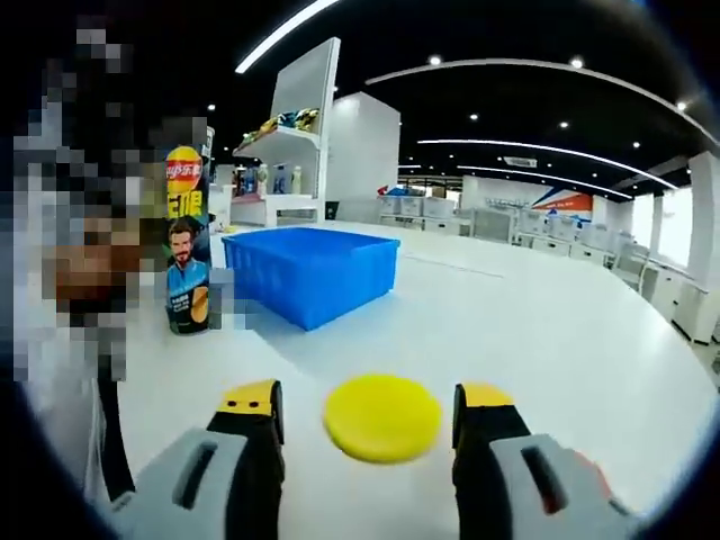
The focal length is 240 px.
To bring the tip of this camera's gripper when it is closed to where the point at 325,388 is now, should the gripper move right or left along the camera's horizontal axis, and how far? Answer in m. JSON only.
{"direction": "left", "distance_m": 0.044}

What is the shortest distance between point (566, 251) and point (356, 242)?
219.7 cm

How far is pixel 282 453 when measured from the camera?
3.65 inches

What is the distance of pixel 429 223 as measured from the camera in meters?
2.498

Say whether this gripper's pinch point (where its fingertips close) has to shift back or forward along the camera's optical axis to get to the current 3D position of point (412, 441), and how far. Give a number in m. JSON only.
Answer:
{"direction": "back", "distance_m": 0.024}

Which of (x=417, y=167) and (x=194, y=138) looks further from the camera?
(x=417, y=167)

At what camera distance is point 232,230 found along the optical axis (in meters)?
0.908

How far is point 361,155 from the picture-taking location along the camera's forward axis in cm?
281.1

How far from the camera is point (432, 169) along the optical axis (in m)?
5.163

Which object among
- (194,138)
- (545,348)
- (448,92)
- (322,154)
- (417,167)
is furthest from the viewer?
(417,167)

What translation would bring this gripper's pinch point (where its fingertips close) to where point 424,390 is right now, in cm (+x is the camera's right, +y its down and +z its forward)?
(2.4, 2.5, 1.5)

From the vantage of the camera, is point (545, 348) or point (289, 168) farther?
point (289, 168)

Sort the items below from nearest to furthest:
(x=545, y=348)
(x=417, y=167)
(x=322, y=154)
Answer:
(x=545, y=348), (x=322, y=154), (x=417, y=167)

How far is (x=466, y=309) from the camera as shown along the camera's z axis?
28.5 centimetres

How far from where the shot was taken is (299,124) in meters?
1.113

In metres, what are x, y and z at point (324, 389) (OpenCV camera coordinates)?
(-0.033, 0.082, 0.149)

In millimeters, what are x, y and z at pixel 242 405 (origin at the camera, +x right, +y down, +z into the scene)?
(-50, 52, 71)

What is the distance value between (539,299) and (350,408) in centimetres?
34.7

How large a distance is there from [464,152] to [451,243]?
5443mm

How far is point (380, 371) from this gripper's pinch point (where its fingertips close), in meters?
0.050

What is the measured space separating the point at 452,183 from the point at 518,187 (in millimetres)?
1983

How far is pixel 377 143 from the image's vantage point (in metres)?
3.004

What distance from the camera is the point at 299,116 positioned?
1.097 m

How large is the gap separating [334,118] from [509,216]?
8.371ft

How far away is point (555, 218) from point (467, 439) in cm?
242.2

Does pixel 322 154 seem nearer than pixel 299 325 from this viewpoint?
No

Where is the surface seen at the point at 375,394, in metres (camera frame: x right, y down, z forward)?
(0.002, 0.080, 0.141)
